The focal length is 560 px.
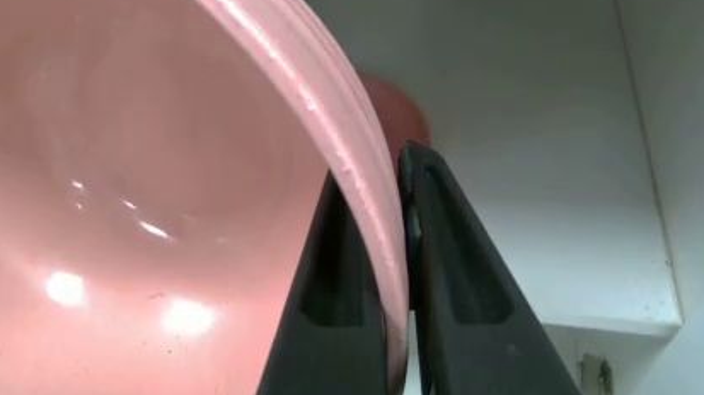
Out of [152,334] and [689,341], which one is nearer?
[152,334]

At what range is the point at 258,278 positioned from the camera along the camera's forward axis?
0.152 m

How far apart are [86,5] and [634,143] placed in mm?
364

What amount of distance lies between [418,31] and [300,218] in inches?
14.99

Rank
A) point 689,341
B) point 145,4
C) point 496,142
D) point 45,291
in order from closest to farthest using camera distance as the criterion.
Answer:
point 145,4, point 45,291, point 689,341, point 496,142

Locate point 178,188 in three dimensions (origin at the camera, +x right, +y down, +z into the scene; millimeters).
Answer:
(-48, -3, 153)

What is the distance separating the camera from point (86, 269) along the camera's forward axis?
0.159 metres

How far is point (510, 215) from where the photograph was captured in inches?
14.40

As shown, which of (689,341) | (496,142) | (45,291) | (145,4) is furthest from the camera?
(496,142)

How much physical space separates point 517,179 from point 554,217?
0.037m

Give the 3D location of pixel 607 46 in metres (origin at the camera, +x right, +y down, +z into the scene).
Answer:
(0.205, -0.121, 0.440)

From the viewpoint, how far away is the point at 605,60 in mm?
432

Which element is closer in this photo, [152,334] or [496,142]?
[152,334]

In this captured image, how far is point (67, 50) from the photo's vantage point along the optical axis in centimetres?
13.6

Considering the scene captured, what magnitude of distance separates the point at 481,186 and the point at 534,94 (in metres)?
0.096

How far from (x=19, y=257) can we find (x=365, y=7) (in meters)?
0.422

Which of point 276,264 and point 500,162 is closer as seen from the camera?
point 276,264

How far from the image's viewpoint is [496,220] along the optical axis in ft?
1.199

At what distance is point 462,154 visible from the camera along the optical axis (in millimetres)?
399

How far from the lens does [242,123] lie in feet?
0.453

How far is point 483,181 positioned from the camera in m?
0.384

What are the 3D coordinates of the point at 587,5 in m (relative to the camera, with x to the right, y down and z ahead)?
(0.203, -0.165, 0.471)
